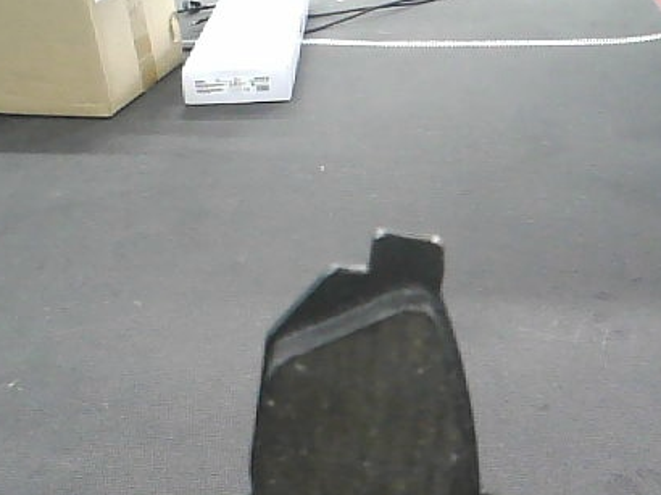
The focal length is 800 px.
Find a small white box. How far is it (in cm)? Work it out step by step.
Pixel: (242, 62)
Endpoints: (192, 49), (299, 49)
Apparent size = 299 − 192 = 107 px
Actual size ≈ 14.7 cm
Depth = focal length × actual size ÷ apparent size = 800 × 14.7 ÷ 107 = 109.9 cm
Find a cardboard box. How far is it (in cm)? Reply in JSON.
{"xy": [23, 54], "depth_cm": 99.2}
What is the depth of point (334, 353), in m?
0.120
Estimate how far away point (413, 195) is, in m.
0.808
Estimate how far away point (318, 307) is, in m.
0.126
